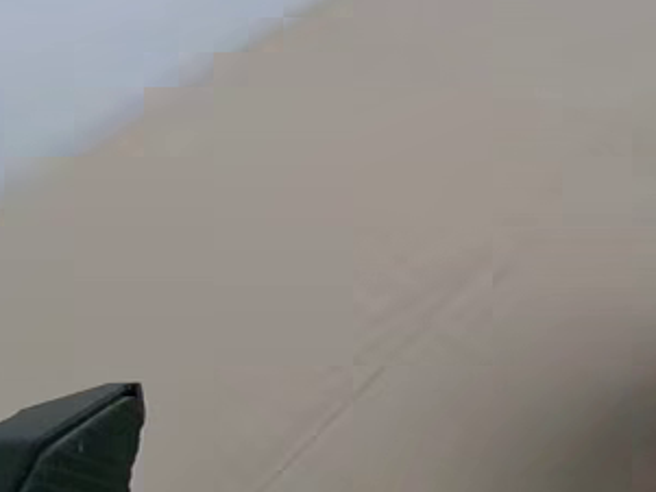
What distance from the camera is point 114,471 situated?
0.092 m

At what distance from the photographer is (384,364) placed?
0.359 metres

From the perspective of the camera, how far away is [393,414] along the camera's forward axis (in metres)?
0.332

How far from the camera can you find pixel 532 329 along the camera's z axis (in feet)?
1.137

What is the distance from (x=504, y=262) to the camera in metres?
0.391

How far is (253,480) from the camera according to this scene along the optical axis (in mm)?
325

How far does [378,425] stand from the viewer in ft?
1.079
